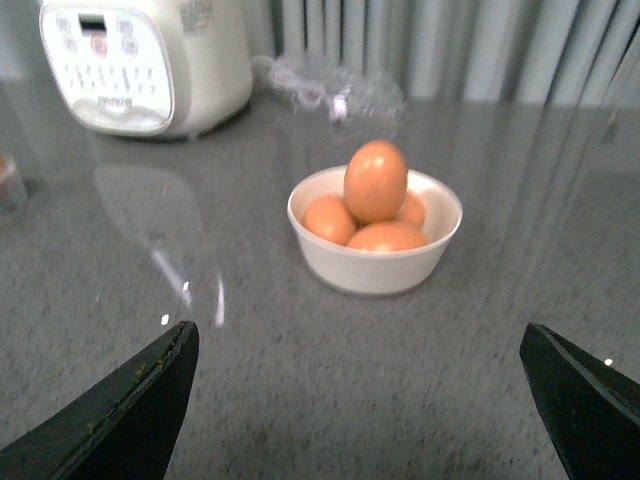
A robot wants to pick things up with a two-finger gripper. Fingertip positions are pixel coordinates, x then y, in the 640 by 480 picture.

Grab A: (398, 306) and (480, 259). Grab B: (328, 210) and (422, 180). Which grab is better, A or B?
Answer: B

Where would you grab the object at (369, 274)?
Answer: [[282, 191], [411, 188]]

